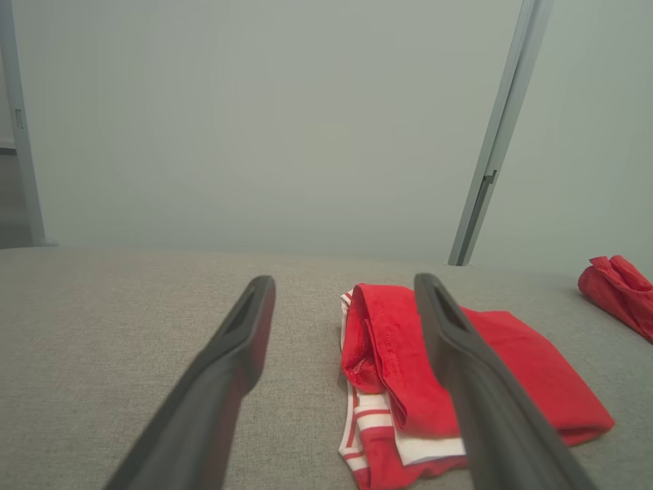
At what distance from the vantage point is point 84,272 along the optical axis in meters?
0.419

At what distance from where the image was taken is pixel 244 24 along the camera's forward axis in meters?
0.667

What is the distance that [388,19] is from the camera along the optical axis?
2.281 ft

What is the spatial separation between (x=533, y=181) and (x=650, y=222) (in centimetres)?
43.3

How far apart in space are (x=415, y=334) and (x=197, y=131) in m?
0.628

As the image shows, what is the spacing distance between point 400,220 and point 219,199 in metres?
0.424

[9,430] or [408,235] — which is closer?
[9,430]

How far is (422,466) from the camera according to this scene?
224 millimetres

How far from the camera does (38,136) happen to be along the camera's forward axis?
2.280 feet

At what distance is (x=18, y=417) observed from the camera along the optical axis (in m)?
0.237

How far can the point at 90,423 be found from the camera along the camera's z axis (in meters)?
0.239

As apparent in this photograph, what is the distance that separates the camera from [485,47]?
0.737m

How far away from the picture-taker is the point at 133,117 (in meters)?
0.702

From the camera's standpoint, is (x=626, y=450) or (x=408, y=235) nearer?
(x=626, y=450)

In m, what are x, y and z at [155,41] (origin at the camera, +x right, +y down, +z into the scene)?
(-0.308, -0.368, 0.658)

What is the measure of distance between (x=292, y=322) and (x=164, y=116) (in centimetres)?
55.3

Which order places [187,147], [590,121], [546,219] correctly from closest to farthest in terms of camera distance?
[187,147] < [590,121] < [546,219]

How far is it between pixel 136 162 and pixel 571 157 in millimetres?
1019

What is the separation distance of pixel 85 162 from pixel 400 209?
676 mm

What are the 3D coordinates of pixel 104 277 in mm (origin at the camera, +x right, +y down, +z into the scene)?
(-255, 37, 414)

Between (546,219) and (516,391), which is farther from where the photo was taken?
(546,219)

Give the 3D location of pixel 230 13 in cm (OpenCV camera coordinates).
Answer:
(-17.3, -42.1, 65.6)

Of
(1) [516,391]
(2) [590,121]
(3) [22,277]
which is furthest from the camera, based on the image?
(2) [590,121]
